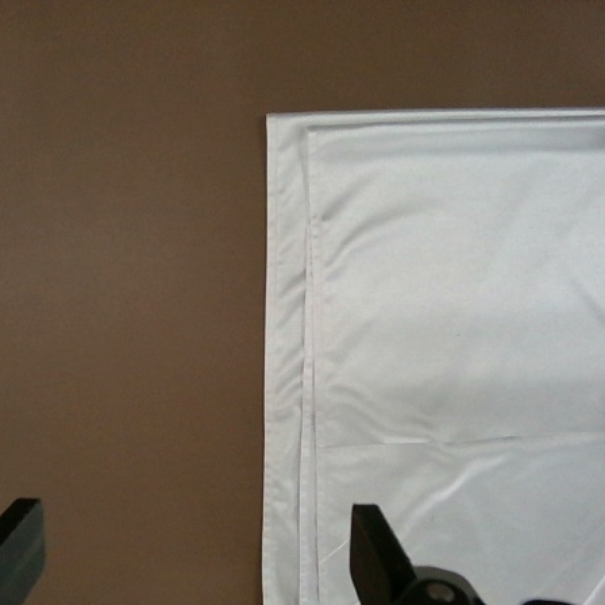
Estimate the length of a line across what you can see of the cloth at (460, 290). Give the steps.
Real span ≈ 52.0 cm
Opposite edges: (460, 111), (460, 571)
Span in pixels = 571 - 111 = 460 px
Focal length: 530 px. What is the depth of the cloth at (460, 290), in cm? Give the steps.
Depth = focal length * real span / span in pixels = 530 * 52.0 / 460 = 59.9 cm
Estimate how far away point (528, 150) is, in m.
0.56
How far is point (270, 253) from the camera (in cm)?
58.2
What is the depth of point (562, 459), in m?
0.59
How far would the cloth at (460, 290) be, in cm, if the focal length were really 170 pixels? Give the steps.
Depth = focal length * real span / span in pixels = 170 * 52.0 / 460 = 19.2 cm
